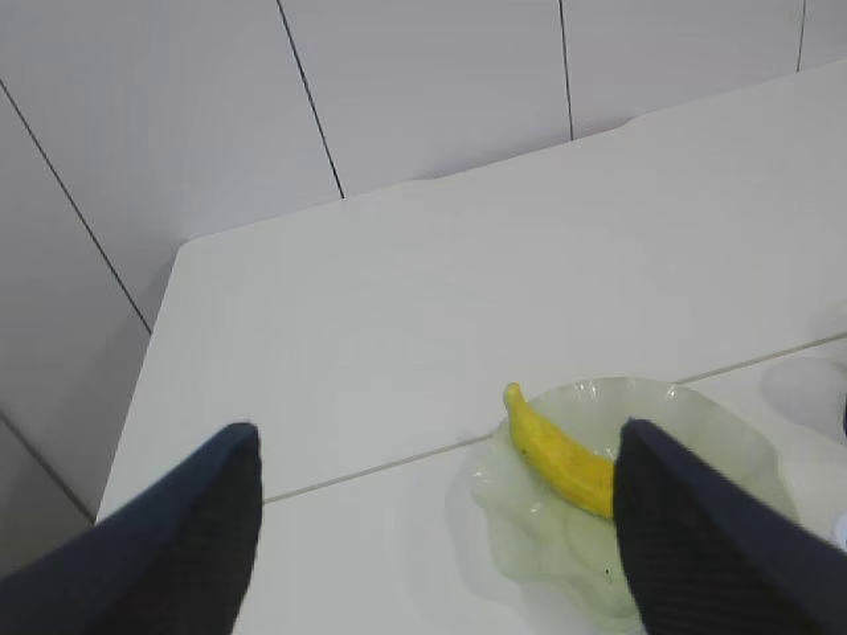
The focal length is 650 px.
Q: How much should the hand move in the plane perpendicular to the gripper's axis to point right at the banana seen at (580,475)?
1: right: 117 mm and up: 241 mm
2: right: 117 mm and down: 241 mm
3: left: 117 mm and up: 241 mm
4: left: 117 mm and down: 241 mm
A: 2
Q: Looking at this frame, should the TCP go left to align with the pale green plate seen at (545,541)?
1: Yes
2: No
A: 2
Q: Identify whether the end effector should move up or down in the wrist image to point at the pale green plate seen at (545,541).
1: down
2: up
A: 1
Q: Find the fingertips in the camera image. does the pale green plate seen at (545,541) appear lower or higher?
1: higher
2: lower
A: 2
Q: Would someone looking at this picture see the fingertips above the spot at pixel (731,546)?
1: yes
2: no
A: 1
